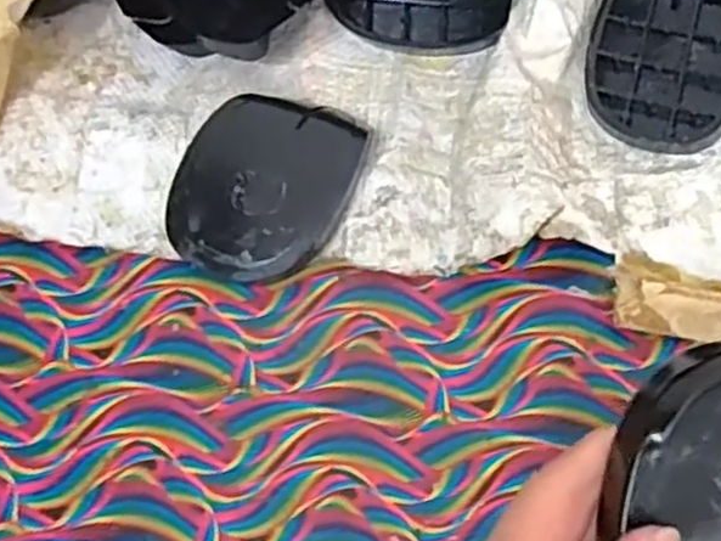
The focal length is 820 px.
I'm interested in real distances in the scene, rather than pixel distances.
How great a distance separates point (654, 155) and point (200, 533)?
0.31 metres

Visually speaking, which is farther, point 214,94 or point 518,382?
point 214,94

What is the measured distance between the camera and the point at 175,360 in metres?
0.43

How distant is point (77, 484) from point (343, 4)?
0.31m

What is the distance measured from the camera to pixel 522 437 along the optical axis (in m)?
0.40

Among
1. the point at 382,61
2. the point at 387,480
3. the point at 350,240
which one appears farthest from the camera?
the point at 382,61

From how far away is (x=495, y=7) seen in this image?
474 millimetres

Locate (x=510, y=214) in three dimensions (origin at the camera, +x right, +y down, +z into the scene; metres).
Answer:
(0.076, -0.028, 0.410)

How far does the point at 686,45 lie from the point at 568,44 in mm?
66

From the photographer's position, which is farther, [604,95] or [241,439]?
[604,95]

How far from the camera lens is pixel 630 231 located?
434mm

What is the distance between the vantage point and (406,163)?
45.8 cm

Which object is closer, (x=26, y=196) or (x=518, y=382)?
(x=518, y=382)

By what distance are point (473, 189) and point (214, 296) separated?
150 mm

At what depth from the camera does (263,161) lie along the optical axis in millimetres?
443

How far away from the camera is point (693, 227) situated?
43.1 centimetres

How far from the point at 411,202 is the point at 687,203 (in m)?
0.15

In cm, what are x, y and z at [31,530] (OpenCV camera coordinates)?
(-15.9, 12.6, 41.0)

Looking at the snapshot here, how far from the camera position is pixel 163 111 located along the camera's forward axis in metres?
0.49

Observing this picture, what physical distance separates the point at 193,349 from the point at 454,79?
8.47 inches

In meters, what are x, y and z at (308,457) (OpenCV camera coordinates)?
(-0.025, 0.093, 0.410)

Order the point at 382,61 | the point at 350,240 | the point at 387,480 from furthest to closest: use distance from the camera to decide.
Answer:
the point at 382,61, the point at 350,240, the point at 387,480

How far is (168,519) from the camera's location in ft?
1.33
